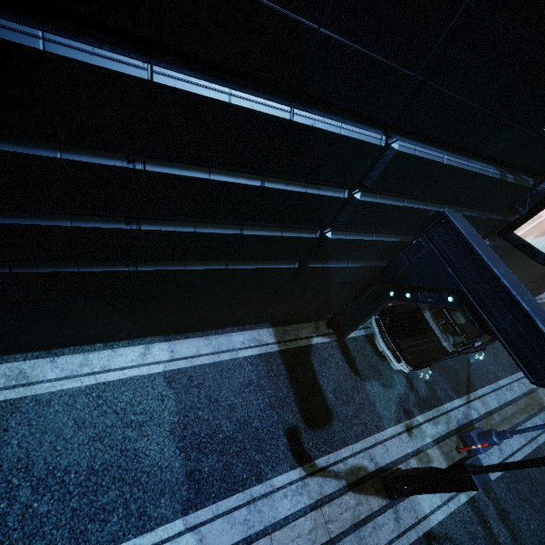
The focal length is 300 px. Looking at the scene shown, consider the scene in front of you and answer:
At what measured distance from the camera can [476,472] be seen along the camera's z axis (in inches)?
209

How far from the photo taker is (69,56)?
2419 mm

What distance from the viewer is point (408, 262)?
6849 mm

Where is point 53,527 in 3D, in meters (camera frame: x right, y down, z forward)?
(-3.54, 4.11, 4.76)

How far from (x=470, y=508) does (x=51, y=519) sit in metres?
9.59

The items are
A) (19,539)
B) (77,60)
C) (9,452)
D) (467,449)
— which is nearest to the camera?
(77,60)

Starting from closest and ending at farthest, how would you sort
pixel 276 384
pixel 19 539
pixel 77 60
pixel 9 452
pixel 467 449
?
pixel 77 60 → pixel 19 539 → pixel 9 452 → pixel 276 384 → pixel 467 449

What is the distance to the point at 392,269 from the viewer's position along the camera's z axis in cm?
721

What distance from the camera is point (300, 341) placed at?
8.77m

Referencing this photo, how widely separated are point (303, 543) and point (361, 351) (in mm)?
5175

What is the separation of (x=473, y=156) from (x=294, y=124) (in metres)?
4.25

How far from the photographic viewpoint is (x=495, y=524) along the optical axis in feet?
24.9

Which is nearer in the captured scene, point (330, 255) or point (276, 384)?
point (330, 255)

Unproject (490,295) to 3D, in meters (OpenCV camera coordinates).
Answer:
(4.08, 0.44, 5.41)

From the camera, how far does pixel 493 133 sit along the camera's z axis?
4982 millimetres

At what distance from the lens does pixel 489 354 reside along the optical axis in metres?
12.0

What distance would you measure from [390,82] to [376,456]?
322 inches

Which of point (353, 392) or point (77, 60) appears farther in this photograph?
point (353, 392)

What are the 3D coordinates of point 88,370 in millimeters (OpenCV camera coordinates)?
(-3869, 2071, 6290)

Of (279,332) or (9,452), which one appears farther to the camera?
(279,332)

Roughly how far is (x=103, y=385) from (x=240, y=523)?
3.89m

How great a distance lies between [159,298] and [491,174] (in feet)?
22.7

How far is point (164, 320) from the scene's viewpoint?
6.70m
